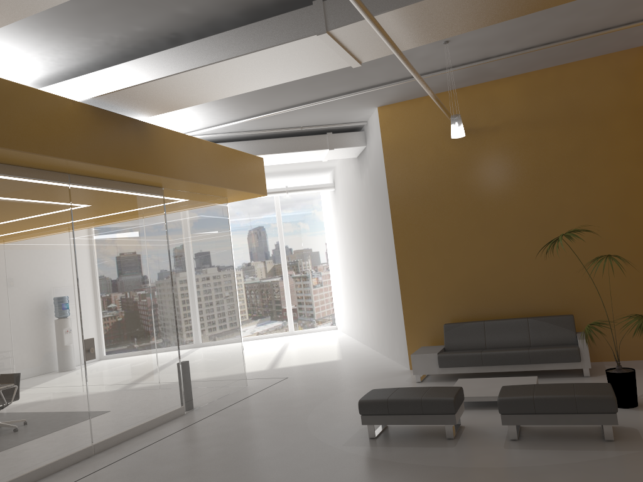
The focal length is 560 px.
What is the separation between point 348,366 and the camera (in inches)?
409

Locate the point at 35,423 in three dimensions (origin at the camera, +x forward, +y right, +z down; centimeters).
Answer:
(577, -296, 190)

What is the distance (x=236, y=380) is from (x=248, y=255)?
8.12 m

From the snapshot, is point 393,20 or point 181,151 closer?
point 393,20

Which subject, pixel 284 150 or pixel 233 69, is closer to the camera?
pixel 233 69

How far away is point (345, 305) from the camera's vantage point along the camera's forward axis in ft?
50.0

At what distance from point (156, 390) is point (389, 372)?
3811 mm

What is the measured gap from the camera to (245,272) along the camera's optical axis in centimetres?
1709

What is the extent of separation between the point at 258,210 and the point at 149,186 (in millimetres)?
9398

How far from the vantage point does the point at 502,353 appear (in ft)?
25.3

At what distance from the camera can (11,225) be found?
5811 millimetres

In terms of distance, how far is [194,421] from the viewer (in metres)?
7.46

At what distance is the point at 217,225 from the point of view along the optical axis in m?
9.37

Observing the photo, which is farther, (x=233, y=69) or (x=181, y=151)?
(x=181, y=151)

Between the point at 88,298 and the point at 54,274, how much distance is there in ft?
1.80

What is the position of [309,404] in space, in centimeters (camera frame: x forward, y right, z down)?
(766, -17, 225)

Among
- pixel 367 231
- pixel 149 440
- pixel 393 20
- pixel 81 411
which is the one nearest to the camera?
pixel 393 20

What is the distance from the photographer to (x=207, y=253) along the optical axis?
29.5ft

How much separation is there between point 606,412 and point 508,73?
5.52 metres

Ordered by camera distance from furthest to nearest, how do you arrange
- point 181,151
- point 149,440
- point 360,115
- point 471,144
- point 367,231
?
point 367,231, point 360,115, point 471,144, point 181,151, point 149,440

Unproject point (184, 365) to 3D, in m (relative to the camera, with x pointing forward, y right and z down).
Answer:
(8.10, -1.99, 1.81)

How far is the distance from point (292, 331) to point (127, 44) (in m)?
12.1

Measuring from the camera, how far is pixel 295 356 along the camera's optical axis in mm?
12424
